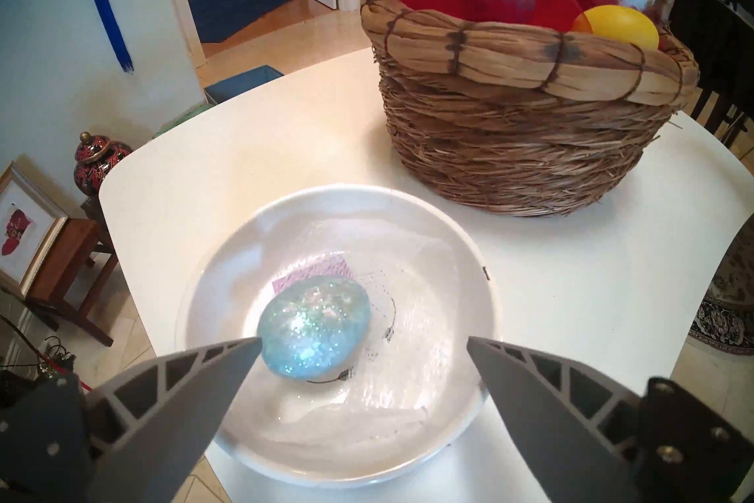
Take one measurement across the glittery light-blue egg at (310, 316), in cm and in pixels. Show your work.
Real size: about 4.0 cm
Opposite edges: (294, 283), (335, 367)
Size in pixels = sqrt((335 - 294)^2 + (367 - 283)^2) = 93 px
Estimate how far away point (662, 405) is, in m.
0.052
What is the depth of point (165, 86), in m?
1.121
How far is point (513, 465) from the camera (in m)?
0.137
